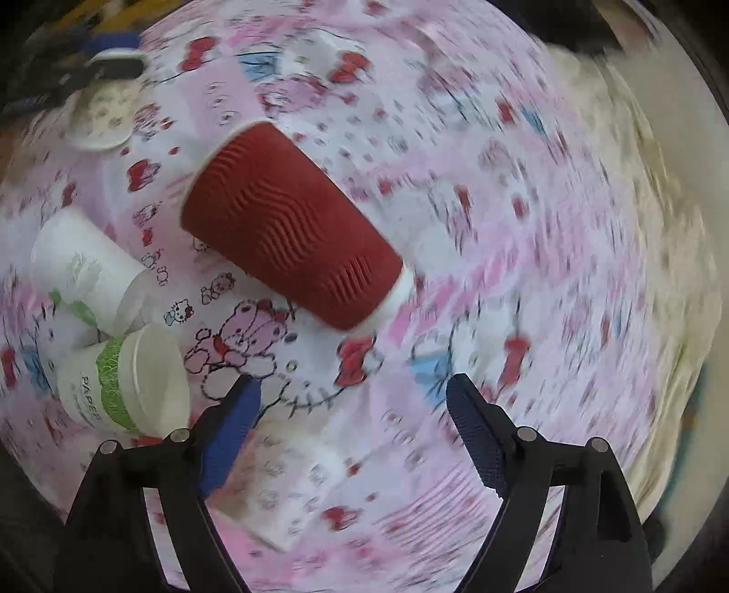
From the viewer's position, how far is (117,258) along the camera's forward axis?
126 mm

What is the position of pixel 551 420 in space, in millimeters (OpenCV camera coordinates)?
(230, 135, 243)

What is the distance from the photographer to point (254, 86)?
180mm

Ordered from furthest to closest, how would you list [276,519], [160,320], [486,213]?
[486,213]
[160,320]
[276,519]

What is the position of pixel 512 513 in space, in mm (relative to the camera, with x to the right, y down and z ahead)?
(36, 47, 42)

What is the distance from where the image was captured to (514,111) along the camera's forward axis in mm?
257

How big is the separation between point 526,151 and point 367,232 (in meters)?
0.274

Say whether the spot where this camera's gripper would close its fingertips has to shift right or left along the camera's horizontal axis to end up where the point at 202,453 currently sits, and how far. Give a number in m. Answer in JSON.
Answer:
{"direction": "left", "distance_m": 0.043}

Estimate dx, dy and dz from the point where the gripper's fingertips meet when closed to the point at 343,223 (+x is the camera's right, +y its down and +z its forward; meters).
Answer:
(-0.006, -0.076, 0.005)

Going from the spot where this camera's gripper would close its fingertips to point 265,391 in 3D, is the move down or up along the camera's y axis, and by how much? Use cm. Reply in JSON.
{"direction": "down", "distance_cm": 2.6}

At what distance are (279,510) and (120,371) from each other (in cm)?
10.9

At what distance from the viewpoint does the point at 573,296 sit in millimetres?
259

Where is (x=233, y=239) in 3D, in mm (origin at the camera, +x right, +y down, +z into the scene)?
(-59, -31, 128)

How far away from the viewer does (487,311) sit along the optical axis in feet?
0.755

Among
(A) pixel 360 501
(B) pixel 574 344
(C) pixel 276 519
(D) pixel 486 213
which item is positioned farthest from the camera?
(B) pixel 574 344

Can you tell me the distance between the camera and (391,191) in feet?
0.699

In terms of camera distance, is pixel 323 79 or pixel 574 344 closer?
pixel 323 79

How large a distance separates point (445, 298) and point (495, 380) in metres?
0.092

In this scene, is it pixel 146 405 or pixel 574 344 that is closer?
pixel 146 405

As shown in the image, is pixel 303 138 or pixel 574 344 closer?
pixel 303 138

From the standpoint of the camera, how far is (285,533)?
108 millimetres

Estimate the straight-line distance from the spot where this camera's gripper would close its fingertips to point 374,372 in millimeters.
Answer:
80

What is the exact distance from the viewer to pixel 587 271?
26.7 centimetres

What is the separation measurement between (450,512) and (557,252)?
299 millimetres

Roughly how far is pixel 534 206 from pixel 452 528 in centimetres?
35.2

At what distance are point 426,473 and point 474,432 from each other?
0.512 ft

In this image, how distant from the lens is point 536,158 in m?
0.258
